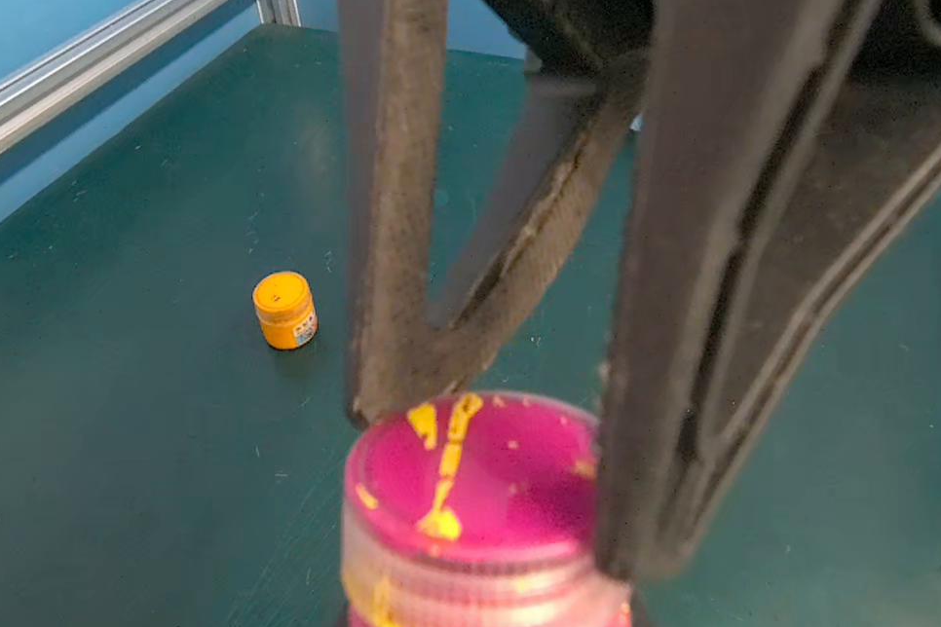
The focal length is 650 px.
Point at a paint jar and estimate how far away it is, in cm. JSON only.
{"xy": [489, 617], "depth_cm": 6.1}
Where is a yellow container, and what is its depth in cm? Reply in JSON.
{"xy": [282, 296], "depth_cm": 38.7}
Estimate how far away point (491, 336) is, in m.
0.095
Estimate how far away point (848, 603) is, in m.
0.295
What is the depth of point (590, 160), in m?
0.101
